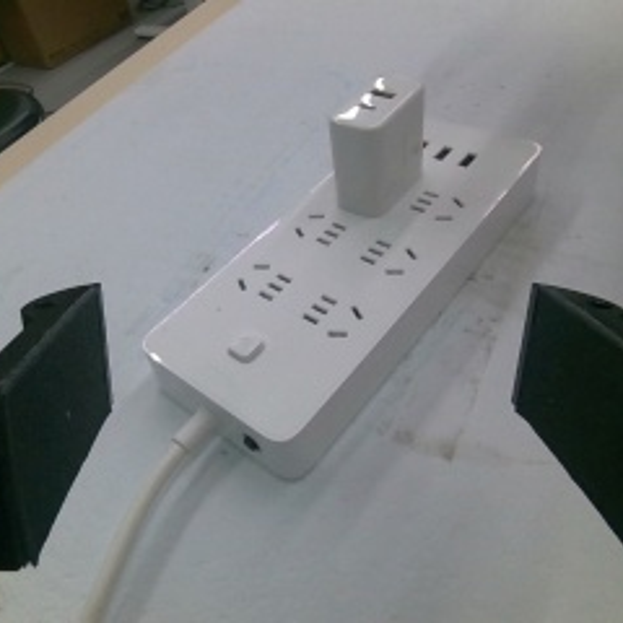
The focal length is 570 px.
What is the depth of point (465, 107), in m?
0.380
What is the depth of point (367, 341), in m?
0.225
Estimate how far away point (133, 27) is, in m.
2.444
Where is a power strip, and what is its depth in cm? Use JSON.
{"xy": [276, 351], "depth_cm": 22.8}
